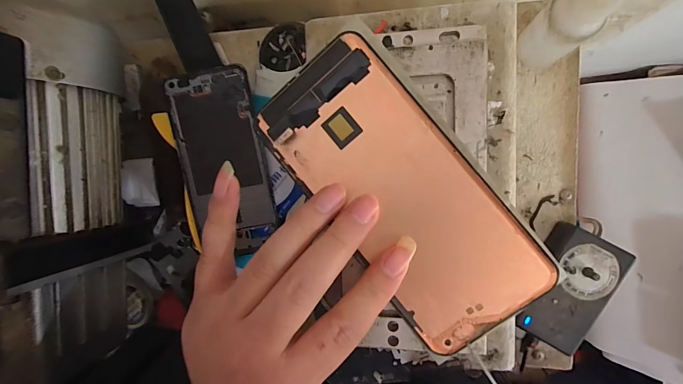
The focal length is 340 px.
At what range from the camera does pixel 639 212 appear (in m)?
0.677

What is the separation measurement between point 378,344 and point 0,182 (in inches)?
9.89

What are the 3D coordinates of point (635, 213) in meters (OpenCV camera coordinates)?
(0.586, 0.042, 0.681)

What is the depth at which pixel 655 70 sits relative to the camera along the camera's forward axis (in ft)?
2.121

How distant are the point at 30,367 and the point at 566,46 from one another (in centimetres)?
42.5

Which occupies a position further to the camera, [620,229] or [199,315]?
[620,229]

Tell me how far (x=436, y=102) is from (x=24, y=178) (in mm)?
262

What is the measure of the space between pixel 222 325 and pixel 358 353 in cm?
11.4

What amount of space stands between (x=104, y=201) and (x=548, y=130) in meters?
0.362

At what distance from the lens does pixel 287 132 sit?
172 mm

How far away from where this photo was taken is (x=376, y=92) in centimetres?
17.2

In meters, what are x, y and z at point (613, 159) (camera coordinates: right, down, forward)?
(0.555, -0.067, 0.695)

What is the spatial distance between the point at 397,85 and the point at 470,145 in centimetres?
4.7

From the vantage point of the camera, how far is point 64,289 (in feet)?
0.775

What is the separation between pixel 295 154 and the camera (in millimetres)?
182

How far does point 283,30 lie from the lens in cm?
31.0

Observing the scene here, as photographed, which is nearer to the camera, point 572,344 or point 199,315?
point 199,315

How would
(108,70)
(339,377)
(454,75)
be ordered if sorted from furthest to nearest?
(108,70), (339,377), (454,75)

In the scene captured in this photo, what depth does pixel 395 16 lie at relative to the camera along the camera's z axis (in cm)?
22.0

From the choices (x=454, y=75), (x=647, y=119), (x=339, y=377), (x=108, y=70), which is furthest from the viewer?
(x=647, y=119)

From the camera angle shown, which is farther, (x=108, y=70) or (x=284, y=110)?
(x=108, y=70)

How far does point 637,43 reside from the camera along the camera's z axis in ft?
2.095

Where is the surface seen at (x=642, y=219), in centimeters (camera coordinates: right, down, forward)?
(59.5, 5.5, 67.4)
